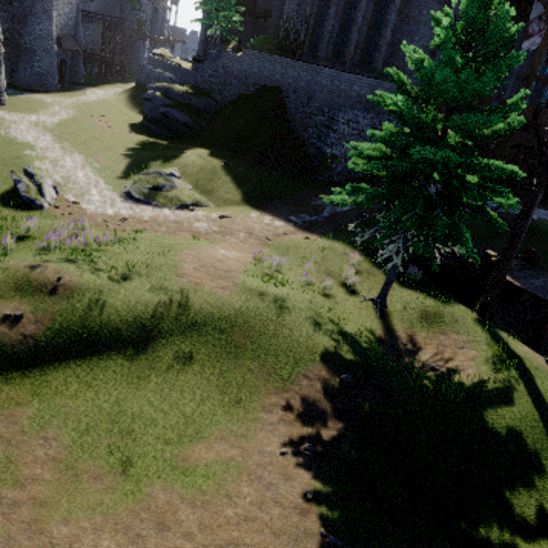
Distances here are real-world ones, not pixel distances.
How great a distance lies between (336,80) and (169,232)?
15.3m

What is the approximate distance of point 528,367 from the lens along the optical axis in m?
14.8

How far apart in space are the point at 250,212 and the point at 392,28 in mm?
16329

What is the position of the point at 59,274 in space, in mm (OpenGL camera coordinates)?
(-6033, 42, -13476)

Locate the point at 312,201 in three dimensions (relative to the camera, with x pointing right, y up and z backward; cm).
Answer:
(199, 396, -2622)

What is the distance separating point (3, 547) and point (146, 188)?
738 inches

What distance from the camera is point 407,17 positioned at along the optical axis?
30.5m

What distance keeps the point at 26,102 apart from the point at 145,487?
39.9m

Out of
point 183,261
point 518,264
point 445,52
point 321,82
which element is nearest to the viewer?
point 445,52

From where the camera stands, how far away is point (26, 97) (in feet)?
136

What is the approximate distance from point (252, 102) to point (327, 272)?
20799mm

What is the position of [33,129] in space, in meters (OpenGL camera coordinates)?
(-16.46, 9.90, -32.07)

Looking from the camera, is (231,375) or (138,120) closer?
(231,375)

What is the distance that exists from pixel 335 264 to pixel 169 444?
11.1 m

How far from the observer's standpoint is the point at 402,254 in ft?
55.5

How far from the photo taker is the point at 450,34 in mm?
13249

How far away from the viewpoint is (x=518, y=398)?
13.6 meters

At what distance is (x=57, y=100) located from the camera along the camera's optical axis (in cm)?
4316

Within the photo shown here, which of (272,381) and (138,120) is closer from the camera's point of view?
(272,381)

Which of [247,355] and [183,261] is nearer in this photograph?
[247,355]

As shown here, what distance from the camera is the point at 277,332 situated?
14.4m

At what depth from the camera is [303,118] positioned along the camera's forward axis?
104ft

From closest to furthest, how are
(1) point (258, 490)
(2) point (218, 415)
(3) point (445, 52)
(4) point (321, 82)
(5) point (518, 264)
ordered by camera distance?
(1) point (258, 490)
(2) point (218, 415)
(3) point (445, 52)
(5) point (518, 264)
(4) point (321, 82)
